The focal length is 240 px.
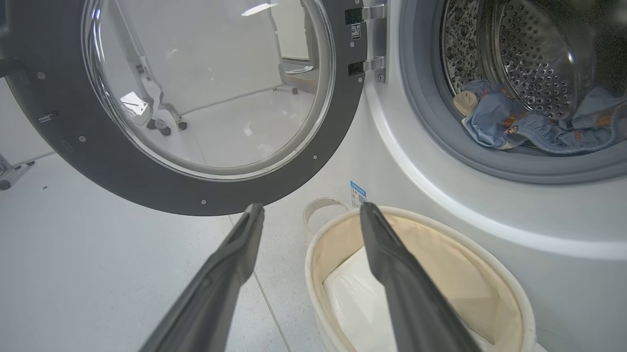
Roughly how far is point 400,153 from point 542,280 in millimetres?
268

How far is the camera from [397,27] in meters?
0.37

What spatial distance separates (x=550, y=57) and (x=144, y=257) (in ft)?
3.62

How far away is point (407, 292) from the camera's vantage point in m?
0.06

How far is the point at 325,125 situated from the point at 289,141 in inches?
2.86

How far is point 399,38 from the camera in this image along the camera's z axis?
37.1 cm

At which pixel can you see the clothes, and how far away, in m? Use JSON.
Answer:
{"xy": [494, 121], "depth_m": 0.361}

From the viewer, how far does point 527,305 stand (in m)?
0.27

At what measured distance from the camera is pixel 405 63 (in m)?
0.38

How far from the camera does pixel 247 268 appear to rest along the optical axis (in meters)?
0.08

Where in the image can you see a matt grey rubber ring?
(425, 121)

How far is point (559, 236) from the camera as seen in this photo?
270 mm

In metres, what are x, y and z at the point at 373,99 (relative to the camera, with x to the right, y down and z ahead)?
(0.118, -0.147, 0.462)

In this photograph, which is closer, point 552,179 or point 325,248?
point 552,179

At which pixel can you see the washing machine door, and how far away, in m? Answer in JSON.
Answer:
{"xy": [147, 181], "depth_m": 0.354}

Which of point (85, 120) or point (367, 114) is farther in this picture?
point (367, 114)

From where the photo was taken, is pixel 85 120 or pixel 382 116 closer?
pixel 85 120

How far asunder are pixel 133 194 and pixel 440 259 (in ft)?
1.63

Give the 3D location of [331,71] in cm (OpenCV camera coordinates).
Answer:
(3.3, -16.9, 38.9)

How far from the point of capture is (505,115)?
1.166ft

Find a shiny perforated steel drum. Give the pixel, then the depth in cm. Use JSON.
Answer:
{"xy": [528, 54], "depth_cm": 47.7}
